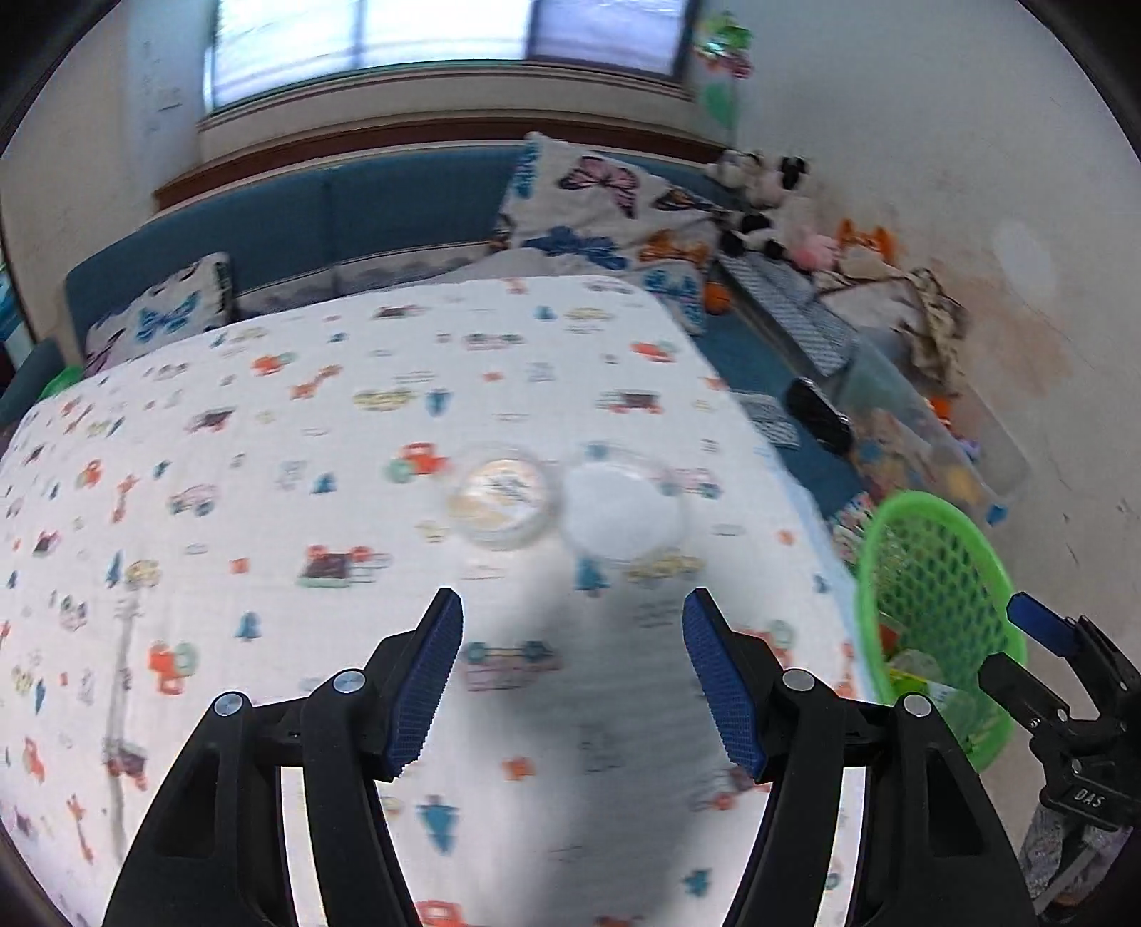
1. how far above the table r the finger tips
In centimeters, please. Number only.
10.5
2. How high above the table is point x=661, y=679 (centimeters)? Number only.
0.0
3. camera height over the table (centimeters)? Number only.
22.9
